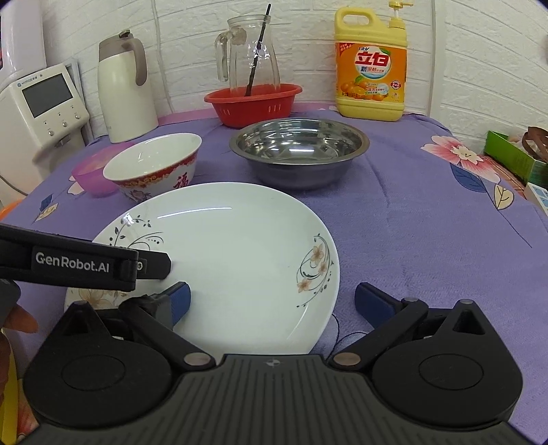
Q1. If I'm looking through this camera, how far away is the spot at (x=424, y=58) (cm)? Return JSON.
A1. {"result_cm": 44.0}

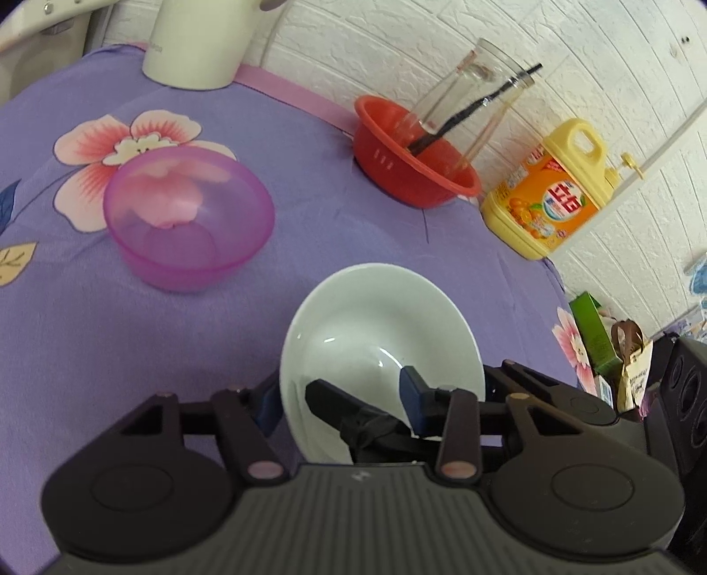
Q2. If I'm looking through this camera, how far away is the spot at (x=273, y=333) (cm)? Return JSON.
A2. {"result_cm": 19.3}

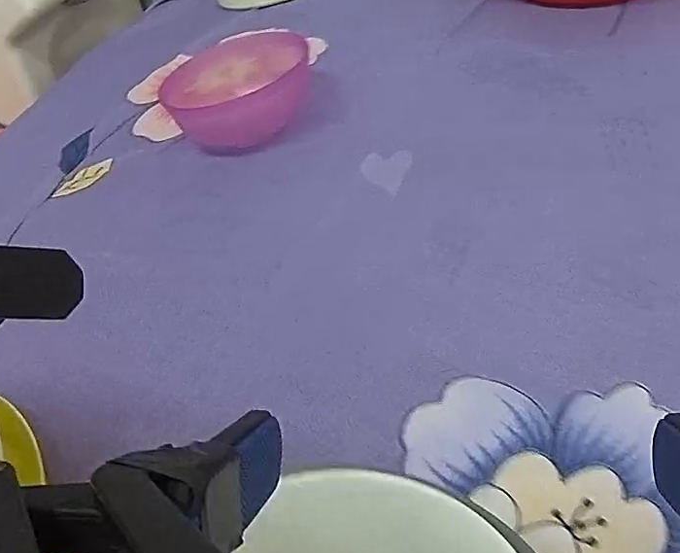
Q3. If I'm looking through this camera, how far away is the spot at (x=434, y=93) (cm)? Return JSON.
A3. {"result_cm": 44.4}

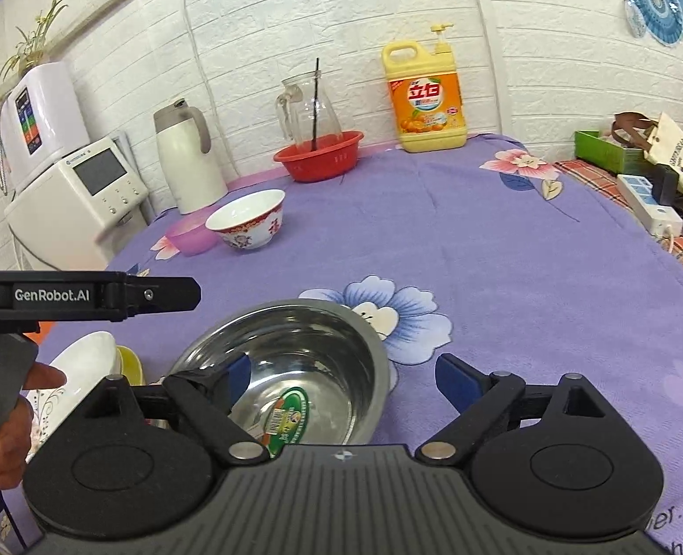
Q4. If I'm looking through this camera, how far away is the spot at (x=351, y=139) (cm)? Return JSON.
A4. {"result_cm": 56.7}

